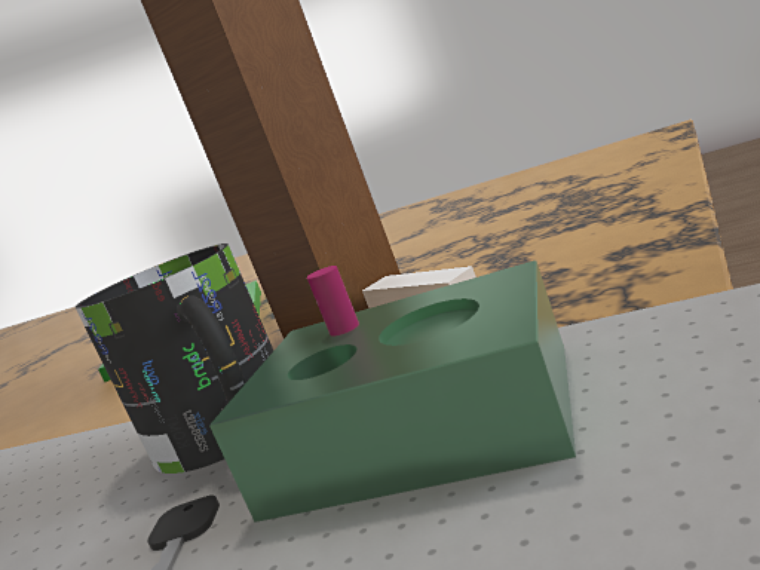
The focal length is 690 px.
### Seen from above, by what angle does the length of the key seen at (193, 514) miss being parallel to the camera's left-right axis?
~89°

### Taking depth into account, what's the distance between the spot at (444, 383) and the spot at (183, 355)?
~13.7 cm

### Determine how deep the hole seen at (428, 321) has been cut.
~0.5 cm

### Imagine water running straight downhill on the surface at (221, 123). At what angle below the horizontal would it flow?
~90°

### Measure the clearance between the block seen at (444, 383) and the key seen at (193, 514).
~2.0 cm

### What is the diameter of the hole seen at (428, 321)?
~4.0 cm

